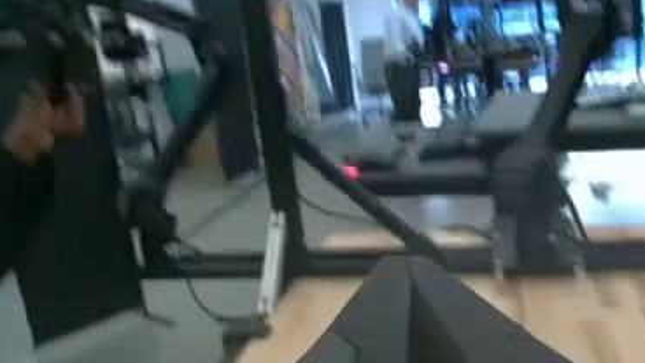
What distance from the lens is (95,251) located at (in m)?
2.615

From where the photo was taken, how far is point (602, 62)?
0.790m

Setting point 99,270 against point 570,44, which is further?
point 99,270

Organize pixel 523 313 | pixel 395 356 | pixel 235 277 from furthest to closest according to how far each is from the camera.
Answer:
1. pixel 235 277
2. pixel 523 313
3. pixel 395 356

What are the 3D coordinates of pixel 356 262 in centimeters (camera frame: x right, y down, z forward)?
(5.5, 12.4, 87.4)

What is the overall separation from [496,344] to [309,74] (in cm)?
507.5

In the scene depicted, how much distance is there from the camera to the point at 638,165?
39.38 inches

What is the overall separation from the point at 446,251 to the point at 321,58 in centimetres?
429.9

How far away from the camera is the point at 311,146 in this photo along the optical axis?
0.834m

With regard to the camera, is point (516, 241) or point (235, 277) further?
point (235, 277)

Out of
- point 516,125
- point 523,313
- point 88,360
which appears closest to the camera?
point 523,313

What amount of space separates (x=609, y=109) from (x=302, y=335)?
2.444 ft

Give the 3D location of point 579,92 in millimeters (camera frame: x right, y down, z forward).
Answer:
(369, -128, 787)

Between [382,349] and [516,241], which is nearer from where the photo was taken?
[382,349]

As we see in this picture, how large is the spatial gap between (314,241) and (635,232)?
1.621 feet

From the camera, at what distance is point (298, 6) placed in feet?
16.149

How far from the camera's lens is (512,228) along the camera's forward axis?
80.8 centimetres

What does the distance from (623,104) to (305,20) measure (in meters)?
4.149

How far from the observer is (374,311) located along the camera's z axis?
0.261ft

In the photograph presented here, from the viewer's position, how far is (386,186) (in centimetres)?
116.9

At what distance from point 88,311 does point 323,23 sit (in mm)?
3173

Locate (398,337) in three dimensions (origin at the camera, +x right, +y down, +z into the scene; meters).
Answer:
(0.010, 0.020, 0.072)

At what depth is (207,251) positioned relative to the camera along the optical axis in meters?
0.979
